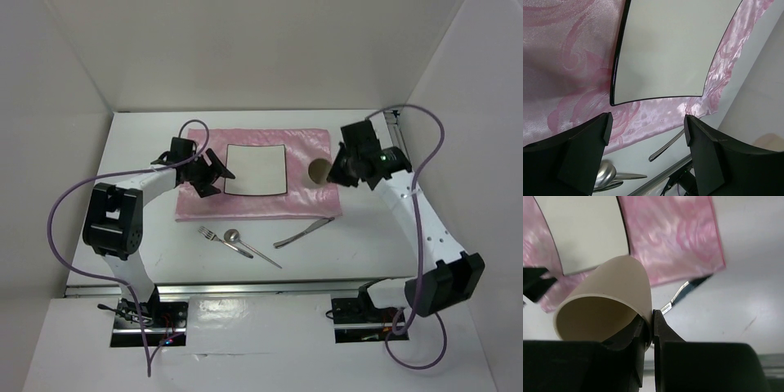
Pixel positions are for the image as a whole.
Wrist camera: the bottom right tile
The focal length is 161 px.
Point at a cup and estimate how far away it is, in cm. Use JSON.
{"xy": [604, 306], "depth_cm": 17.7}
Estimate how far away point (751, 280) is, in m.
0.307
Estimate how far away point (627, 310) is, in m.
0.188
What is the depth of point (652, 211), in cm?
32.1
